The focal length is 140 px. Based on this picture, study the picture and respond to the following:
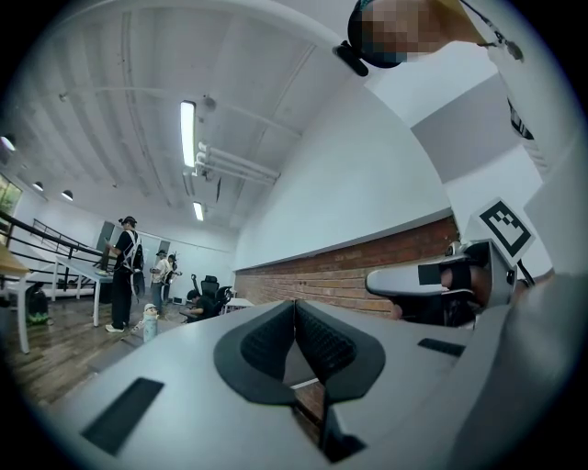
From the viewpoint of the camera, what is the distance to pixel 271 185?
255.2cm

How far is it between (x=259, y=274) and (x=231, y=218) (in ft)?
10.419

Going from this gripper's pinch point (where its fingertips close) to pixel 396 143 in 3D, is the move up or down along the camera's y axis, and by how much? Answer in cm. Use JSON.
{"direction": "up", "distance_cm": 53.2}

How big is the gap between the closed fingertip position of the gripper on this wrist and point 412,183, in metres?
0.698

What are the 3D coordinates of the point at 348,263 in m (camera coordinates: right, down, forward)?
(0.377, 0.208, 0.885)

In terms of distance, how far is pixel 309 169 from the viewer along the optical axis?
1.383m

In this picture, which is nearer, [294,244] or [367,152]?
[367,152]

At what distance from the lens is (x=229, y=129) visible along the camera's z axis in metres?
1.895

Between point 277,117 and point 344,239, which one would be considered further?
point 277,117

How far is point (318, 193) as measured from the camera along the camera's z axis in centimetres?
114.0

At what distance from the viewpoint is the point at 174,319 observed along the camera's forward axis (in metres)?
2.317

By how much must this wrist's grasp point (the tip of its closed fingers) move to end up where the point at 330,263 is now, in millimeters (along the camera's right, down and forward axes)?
(282, 185, 925)

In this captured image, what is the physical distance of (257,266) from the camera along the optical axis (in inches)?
93.14

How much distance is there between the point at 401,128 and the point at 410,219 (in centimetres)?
53.0

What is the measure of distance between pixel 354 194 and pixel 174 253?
6.105 metres

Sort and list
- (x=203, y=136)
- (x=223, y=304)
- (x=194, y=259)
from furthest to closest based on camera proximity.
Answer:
1. (x=194, y=259)
2. (x=203, y=136)
3. (x=223, y=304)

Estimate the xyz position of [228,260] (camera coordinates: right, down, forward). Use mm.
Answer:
(-2600, 1104, 5284)

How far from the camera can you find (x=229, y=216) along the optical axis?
186.74 inches

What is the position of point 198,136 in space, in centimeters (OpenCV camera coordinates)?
(-162.4, -168.5, 185.2)

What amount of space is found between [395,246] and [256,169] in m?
2.138

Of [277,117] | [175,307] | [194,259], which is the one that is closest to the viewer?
[277,117]

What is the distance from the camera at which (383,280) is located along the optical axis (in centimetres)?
13.5

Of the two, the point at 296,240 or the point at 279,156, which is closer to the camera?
the point at 296,240

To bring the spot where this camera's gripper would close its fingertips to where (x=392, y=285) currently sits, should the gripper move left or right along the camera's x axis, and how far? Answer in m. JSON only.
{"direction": "right", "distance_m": 0.099}

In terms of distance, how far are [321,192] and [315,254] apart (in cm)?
53.1

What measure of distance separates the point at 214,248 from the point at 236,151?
13.489ft

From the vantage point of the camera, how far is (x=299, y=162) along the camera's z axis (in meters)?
1.641
